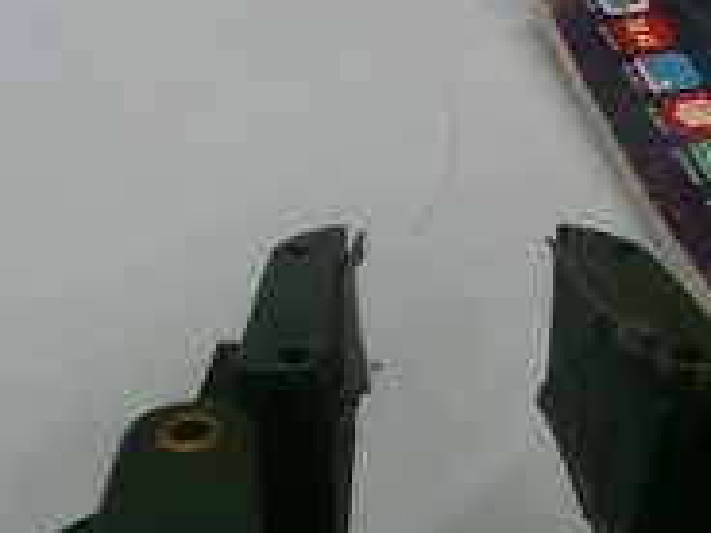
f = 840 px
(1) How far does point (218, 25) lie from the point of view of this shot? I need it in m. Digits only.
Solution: 0.236
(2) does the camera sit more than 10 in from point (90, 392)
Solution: No
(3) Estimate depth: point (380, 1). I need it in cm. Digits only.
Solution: 23.8
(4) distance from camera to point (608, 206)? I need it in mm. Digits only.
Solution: 183
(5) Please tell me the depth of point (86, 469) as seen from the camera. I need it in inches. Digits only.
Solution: 6.1
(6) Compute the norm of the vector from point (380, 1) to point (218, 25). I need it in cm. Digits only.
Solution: 4.7
